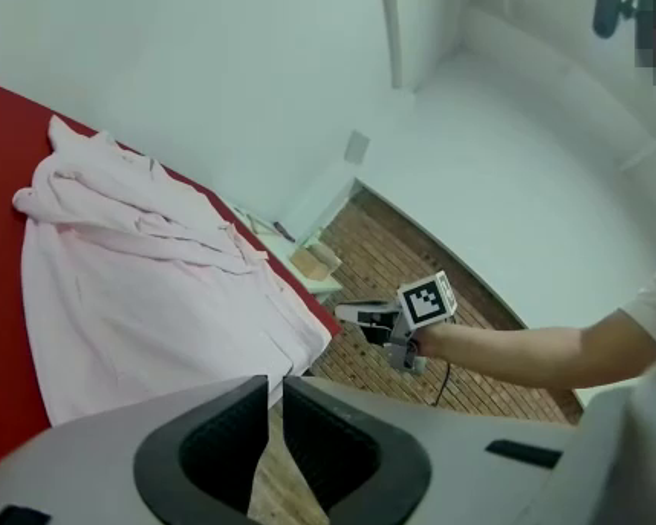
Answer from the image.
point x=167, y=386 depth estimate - 13.9 cm
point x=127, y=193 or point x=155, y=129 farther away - Point x=155, y=129
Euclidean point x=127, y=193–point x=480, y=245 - 178.5 cm
